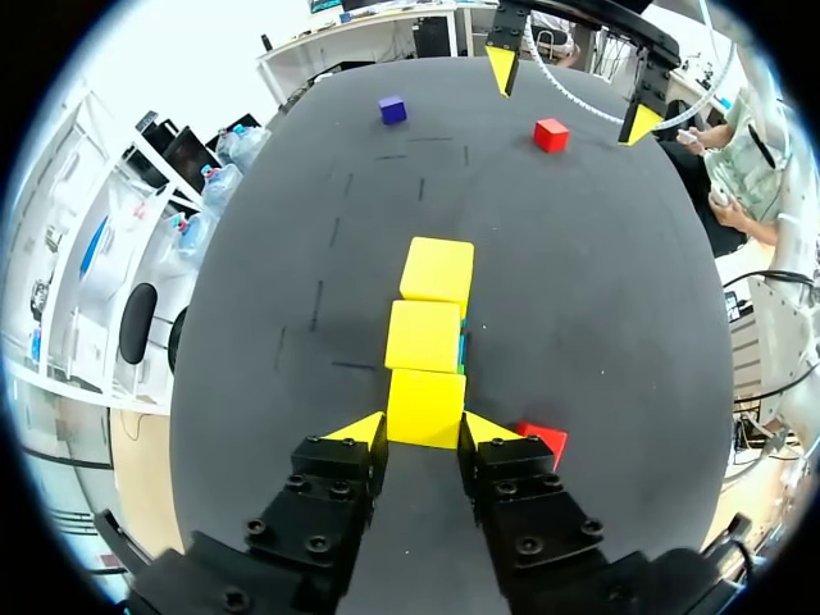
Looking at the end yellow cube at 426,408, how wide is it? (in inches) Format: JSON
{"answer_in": 1.2}

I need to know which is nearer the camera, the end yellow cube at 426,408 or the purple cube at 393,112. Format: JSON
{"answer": "end yellow cube"}

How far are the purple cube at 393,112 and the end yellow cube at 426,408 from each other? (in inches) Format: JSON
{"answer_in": 14.2}

